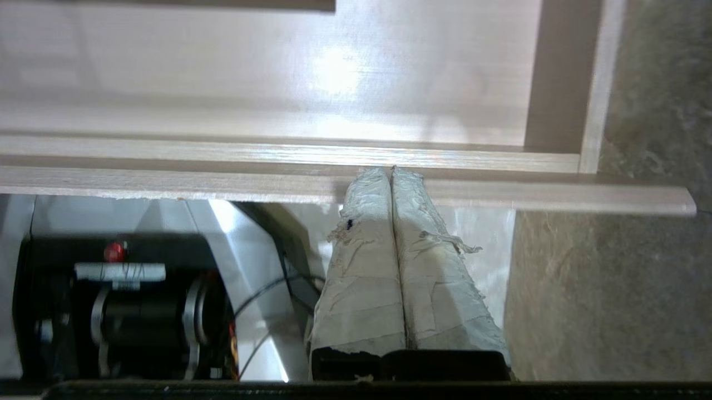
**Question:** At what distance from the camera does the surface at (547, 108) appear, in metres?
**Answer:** It's roughly 0.389 metres from the lens.

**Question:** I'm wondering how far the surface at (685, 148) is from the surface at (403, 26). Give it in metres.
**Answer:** approx 0.321 metres

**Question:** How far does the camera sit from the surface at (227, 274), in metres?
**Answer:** Depth: 0.480 metres.

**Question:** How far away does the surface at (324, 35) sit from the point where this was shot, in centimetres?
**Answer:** The depth is 41.3 centimetres.

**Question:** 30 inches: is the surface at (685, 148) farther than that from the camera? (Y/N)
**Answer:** N

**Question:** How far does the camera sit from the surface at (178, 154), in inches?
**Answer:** Estimated at 13.8 inches.

